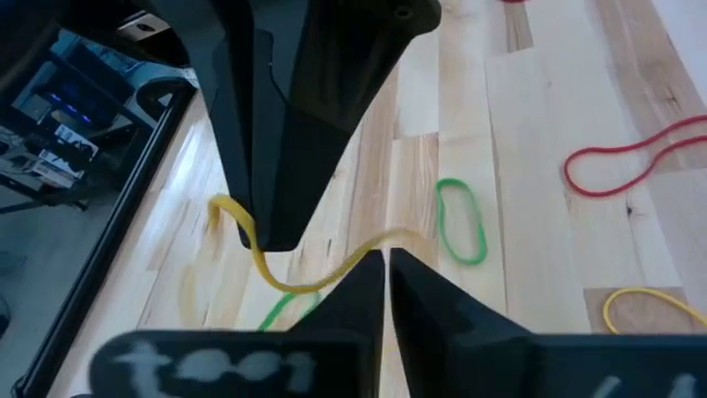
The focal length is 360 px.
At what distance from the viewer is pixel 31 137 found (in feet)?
5.73

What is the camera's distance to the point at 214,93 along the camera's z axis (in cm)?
8.9

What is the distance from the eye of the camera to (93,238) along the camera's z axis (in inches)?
83.31

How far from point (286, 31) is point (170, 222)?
1.348 ft

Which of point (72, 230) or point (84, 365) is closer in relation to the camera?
point (84, 365)

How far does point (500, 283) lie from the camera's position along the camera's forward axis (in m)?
0.23

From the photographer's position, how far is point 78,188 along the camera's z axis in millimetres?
2142

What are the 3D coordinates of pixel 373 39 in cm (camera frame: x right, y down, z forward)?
(0.5, -4.6, 10.0)

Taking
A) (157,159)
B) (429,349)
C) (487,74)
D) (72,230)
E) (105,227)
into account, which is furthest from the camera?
(72,230)

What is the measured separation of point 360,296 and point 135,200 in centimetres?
50.2

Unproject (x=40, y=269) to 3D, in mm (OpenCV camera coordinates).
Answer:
(-1959, 413, 2199)

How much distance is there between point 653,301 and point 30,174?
290.6 centimetres

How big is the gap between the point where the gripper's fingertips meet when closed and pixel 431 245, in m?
0.17

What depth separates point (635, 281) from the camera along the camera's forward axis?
7.97 inches

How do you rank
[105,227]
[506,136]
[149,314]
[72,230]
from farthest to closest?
[72,230] → [105,227] → [149,314] → [506,136]

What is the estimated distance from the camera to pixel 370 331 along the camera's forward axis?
0.199ft

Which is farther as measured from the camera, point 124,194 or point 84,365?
point 124,194

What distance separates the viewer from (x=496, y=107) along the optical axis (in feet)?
1.01

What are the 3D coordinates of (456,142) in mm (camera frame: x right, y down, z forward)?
(87, -52, 308)

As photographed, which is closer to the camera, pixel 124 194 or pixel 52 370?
pixel 52 370

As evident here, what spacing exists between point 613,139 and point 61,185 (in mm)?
2795

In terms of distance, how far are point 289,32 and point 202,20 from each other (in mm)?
27

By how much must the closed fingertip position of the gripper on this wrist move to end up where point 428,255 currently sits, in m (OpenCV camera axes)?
(0.043, 0.020, 0.156)

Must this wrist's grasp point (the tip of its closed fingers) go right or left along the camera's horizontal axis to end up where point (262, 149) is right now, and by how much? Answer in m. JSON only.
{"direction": "left", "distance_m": 0.032}

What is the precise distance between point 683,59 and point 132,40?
350 mm

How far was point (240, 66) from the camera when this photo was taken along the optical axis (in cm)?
8.8

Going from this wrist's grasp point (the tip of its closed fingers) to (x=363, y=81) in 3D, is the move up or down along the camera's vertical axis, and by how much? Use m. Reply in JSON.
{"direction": "up", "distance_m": 0.053}
